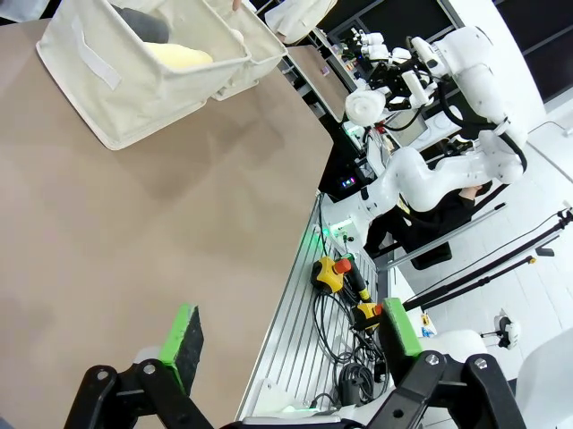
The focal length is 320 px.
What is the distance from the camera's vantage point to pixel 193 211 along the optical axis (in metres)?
0.438

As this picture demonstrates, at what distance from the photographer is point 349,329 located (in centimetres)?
91.8

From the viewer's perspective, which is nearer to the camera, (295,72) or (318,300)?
(318,300)

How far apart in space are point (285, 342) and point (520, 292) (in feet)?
7.361

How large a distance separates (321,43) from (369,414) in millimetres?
4042

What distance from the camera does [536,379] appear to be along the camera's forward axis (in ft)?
1.005

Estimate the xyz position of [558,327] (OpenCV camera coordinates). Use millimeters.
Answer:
(1807, 716, 1526)

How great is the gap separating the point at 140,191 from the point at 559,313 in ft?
8.125

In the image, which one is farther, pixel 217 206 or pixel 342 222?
pixel 342 222

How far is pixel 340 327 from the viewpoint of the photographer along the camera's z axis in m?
0.882

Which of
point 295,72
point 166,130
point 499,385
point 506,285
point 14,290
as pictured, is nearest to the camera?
point 499,385

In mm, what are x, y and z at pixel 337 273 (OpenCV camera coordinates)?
(138, 145, 872)

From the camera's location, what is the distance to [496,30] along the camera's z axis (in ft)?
9.474

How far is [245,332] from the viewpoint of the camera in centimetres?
40.6

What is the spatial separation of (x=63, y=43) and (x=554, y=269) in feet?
9.448

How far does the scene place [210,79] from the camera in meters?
0.430

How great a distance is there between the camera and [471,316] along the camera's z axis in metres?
2.201
